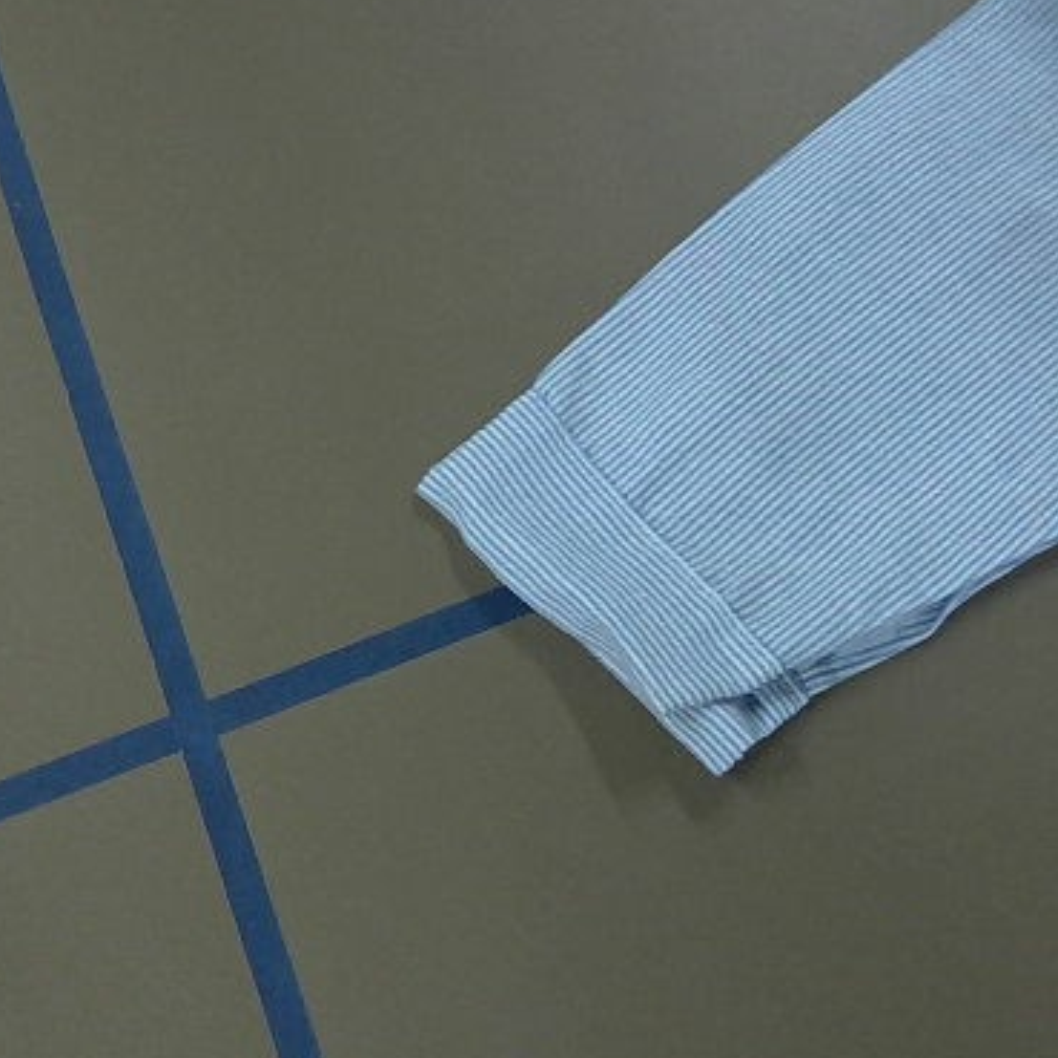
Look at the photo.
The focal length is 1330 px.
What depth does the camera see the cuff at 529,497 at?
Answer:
0.364 m
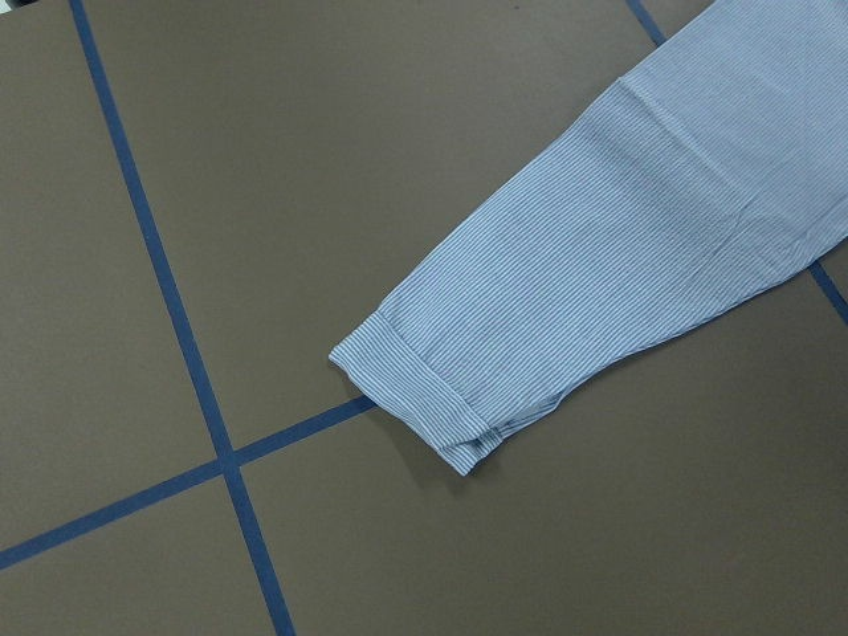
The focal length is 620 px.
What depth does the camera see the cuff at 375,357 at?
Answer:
0.385 m
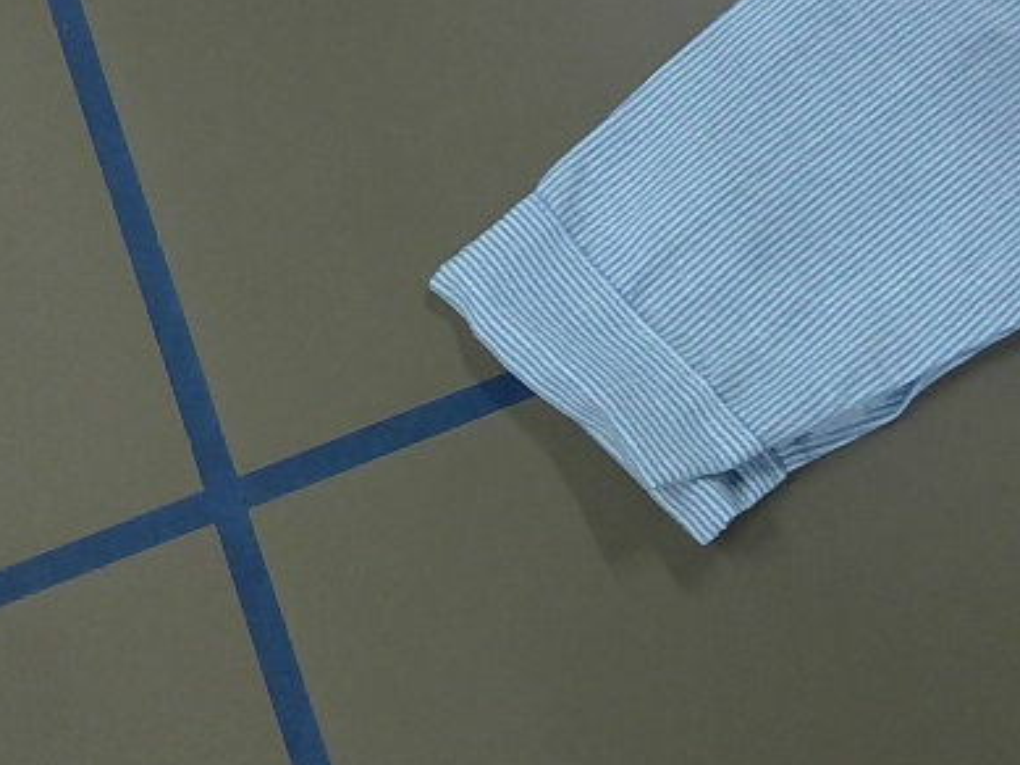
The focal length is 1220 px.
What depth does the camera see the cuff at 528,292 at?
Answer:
0.365 m
